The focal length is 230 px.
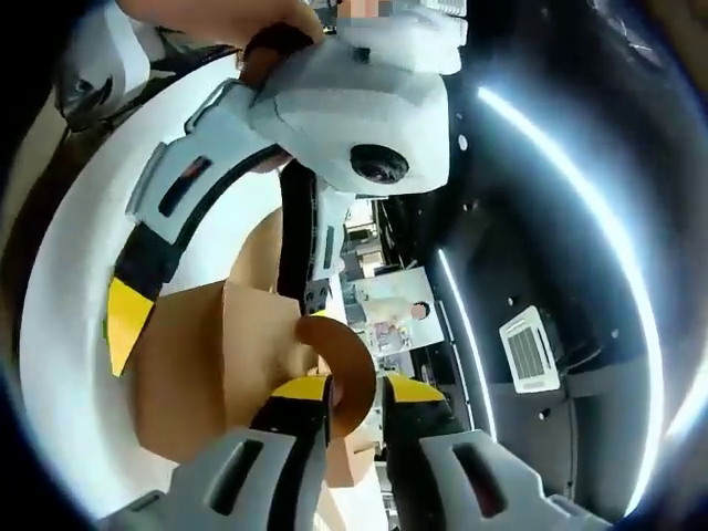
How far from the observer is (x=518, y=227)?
82.50 inches

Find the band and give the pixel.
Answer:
(344,371)

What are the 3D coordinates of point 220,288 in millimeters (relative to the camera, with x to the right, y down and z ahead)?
(-63, 10, 92)

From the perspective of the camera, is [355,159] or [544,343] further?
[544,343]

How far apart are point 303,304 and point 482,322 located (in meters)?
3.697

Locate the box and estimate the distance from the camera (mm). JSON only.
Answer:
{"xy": [209, 375], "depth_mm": 81}

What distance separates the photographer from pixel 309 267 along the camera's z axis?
0.445 ft

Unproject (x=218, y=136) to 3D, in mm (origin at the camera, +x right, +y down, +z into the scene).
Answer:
(-53, -49, 65)

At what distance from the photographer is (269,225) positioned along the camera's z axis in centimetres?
13.6

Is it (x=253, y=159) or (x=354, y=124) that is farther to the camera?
(x=253, y=159)

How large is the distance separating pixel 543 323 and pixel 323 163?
252.2 centimetres

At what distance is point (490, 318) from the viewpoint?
115.21 inches

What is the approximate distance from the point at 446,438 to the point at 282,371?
93mm

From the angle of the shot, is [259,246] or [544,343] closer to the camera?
[259,246]

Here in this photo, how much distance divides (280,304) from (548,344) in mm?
2470

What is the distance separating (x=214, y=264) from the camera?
20.8cm

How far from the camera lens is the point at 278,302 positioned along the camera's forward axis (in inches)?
4.79

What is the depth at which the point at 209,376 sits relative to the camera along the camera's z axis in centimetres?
8.1

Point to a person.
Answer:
[387,304]

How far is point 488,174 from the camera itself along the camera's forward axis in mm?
2384
